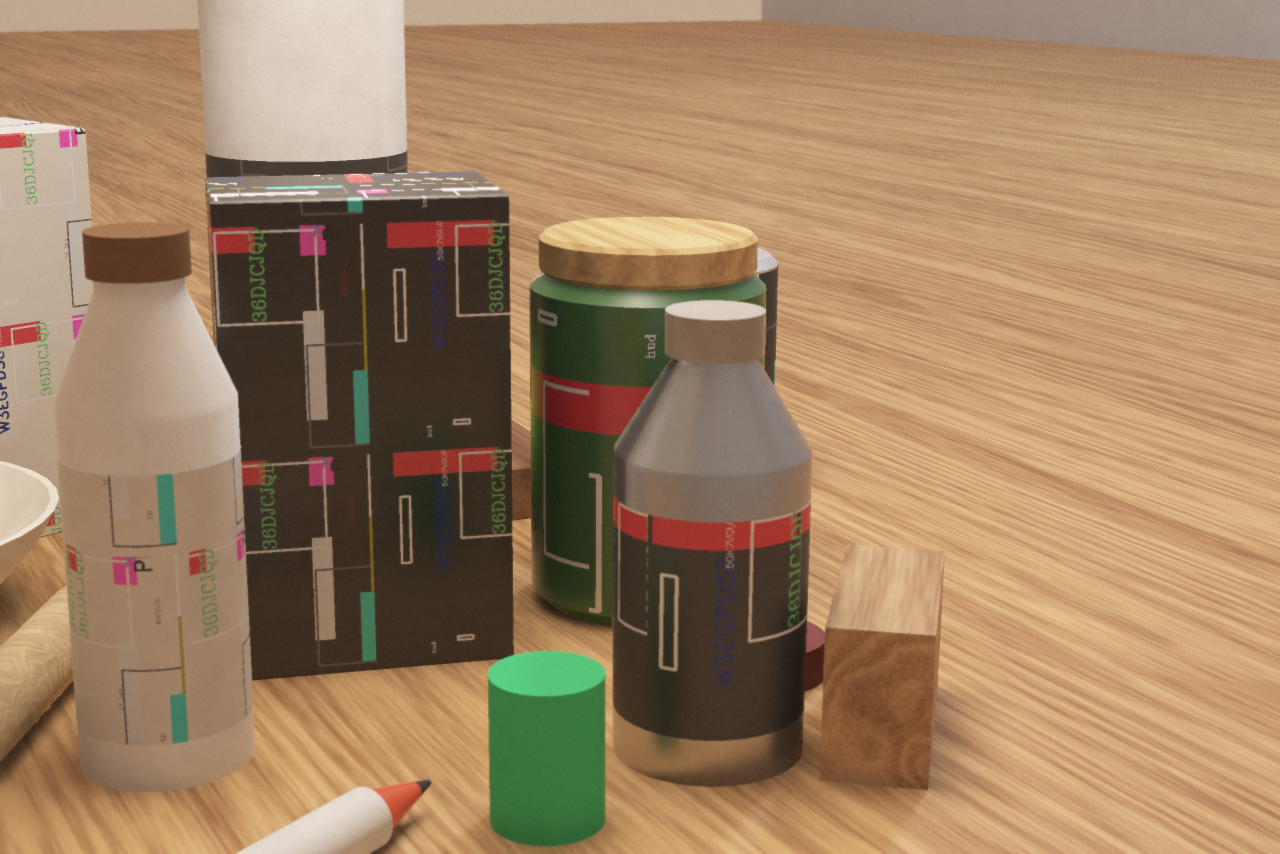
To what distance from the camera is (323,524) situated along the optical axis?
626 millimetres

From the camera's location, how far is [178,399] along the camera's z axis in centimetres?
52.7

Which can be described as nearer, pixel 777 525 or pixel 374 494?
pixel 777 525

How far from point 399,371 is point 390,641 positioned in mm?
96

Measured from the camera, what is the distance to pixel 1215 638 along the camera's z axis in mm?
680

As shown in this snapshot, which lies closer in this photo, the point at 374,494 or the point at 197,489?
the point at 197,489

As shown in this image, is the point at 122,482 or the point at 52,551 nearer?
the point at 122,482

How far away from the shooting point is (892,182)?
1.958 meters

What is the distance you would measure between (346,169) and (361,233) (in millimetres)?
190

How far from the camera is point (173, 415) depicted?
1.724 ft

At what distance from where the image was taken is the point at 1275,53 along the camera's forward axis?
408.8cm

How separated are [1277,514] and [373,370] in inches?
17.07

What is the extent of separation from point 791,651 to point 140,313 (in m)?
0.215

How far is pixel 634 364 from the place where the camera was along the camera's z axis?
2.143 ft

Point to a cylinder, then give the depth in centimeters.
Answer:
(547,747), 51.2 centimeters

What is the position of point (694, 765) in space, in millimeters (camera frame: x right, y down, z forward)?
(16, 102, 556)

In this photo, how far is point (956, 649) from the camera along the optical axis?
2.188 ft

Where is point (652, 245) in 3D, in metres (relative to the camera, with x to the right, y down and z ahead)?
(0.004, -0.064, 0.655)
